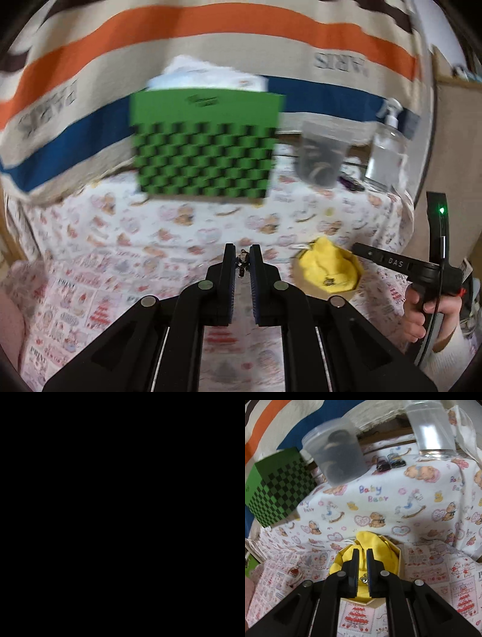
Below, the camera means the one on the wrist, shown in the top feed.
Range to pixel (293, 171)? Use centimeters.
34.8

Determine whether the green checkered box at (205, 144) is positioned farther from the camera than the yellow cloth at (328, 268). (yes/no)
no

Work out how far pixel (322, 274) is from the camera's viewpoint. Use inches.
11.0

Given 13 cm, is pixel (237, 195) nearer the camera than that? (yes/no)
no

